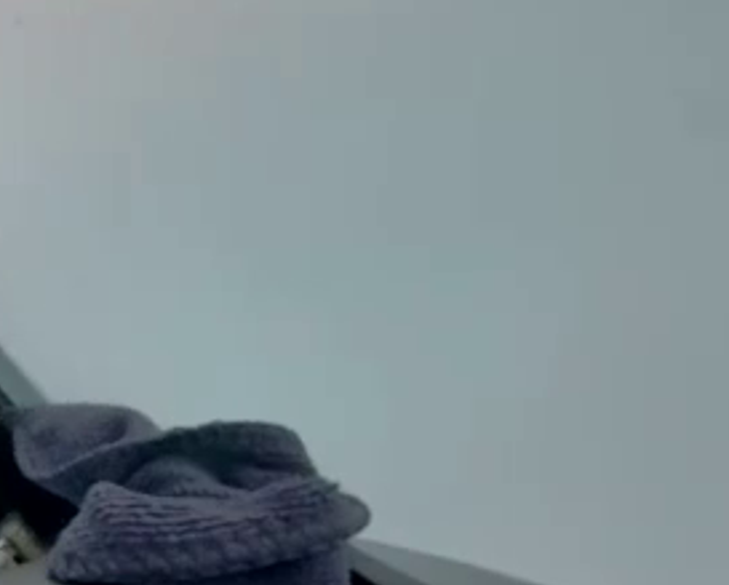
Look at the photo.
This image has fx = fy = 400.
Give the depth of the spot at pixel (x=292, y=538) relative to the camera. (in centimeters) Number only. 7.0
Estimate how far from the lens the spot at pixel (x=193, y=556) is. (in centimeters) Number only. 6.2
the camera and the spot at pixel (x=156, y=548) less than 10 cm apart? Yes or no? Yes.
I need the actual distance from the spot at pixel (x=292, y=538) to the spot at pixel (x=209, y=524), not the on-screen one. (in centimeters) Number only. 1.7
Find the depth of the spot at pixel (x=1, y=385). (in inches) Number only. 4.0
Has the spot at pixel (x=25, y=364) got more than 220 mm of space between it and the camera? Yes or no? No.
